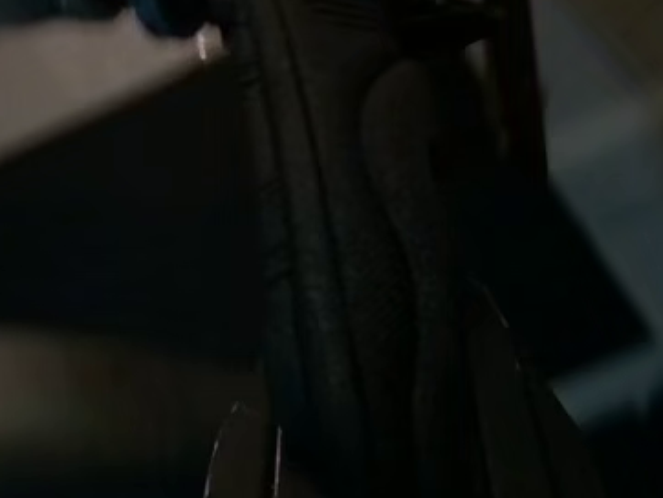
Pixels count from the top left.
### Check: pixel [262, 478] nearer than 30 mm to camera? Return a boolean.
False

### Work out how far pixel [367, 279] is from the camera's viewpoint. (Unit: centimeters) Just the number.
8.1

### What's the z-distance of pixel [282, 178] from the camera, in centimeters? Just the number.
8.2

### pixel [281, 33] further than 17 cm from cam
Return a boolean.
False

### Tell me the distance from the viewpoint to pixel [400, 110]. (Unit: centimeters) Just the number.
8.8

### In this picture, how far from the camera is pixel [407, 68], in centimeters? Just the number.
9.4

